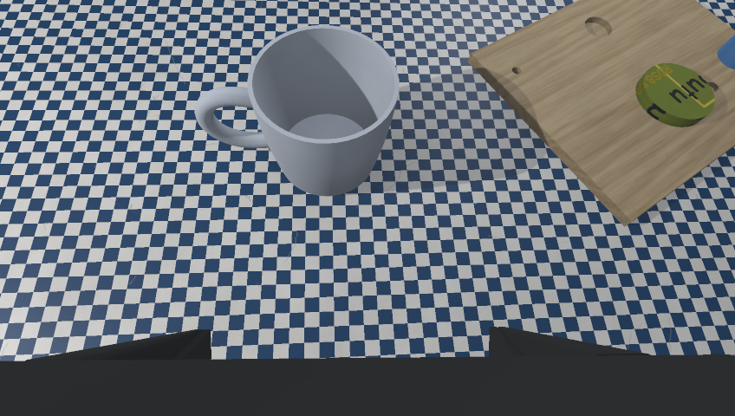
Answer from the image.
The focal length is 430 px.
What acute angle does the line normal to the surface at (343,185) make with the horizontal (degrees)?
8
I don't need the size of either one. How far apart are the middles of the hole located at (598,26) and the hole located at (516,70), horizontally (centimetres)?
8.7
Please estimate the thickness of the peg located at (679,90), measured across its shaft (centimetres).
4.9
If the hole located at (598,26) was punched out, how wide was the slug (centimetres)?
2.1
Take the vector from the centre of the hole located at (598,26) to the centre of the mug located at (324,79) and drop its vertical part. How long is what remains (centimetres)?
23.8
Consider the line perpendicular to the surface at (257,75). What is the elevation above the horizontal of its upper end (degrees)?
3
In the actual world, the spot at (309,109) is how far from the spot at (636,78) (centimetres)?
23.9
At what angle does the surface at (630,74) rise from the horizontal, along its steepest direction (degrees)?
0
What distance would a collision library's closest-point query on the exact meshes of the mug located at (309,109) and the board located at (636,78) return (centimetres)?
9.8
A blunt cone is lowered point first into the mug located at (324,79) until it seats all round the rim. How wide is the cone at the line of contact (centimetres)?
7.2
